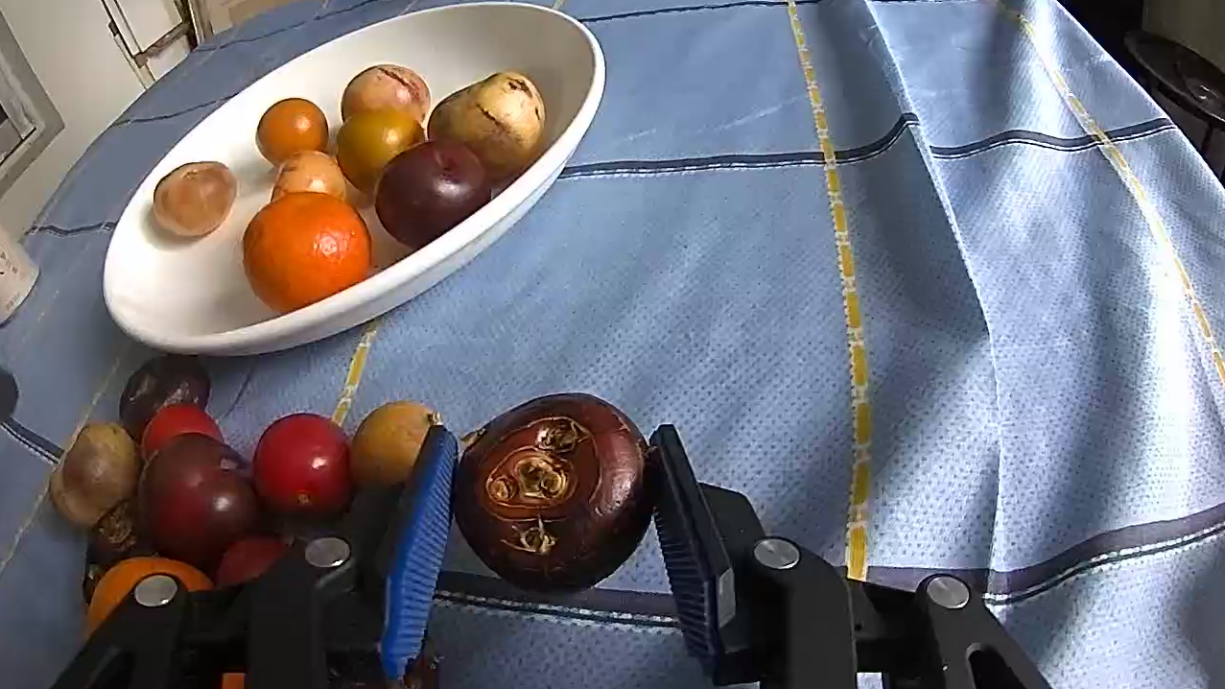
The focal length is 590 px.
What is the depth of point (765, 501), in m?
0.132
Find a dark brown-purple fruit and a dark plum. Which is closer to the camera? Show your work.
Dark brown-purple fruit: at (552, 503), depth ≈ 10.5 cm
Dark plum: at (432, 191), depth ≈ 18.6 cm
Compare the depths: 10.5 < 18.6
Answer: dark brown-purple fruit
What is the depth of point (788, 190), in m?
0.203
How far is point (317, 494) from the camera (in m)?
0.142
